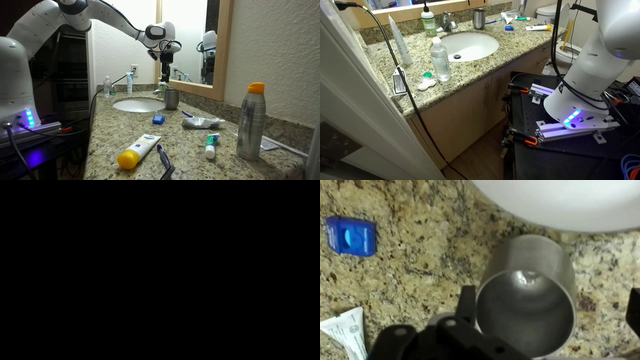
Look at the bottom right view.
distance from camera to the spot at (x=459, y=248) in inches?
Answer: 12.7 inches
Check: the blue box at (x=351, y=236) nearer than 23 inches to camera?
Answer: yes
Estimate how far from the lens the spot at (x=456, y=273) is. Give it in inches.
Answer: 13.2 inches
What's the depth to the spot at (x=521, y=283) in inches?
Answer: 11.9 inches
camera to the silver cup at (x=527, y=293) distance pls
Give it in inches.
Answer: 11.8 inches
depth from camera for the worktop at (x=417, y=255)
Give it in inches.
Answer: 13.4 inches
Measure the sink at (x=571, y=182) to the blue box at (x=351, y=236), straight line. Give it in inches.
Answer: 9.8 inches
